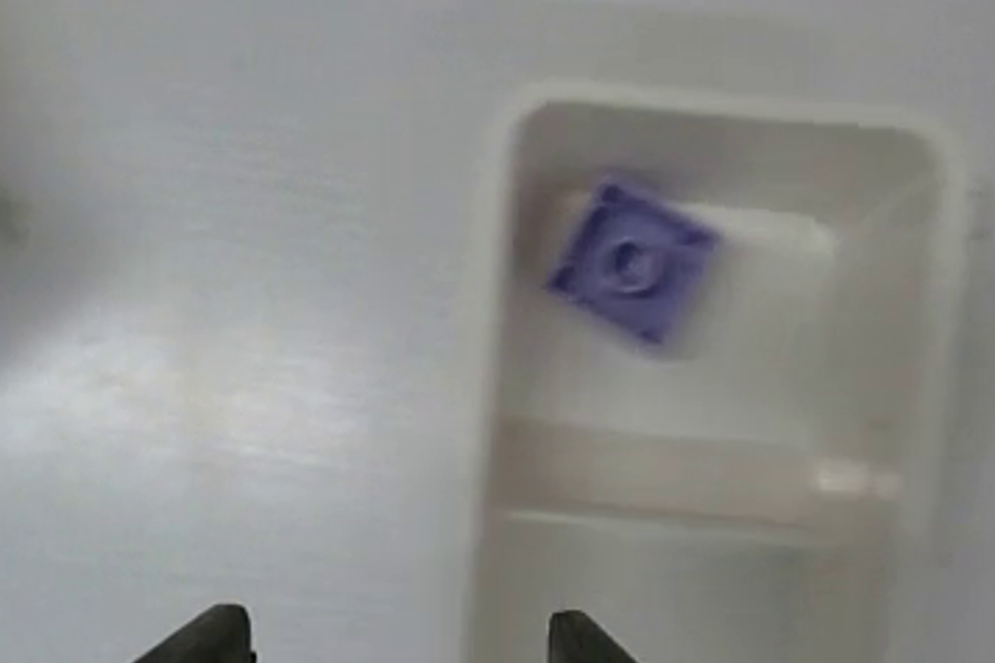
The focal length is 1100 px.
Q: Which way do you shift the gripper sideways to narrow the gap between it and the lilac lego @ (631, 266)?
[a] right [b] left
A: a
Q: would moving the wider container @ (720, 494) left put more distance between it and the gripper?
[a] No [b] Yes
A: a
Q: Picture-wise, does getting the lilac lego @ (631, 266) to the wider container @ (720, 494) require moving it down or up?
[a] up [b] down
A: b
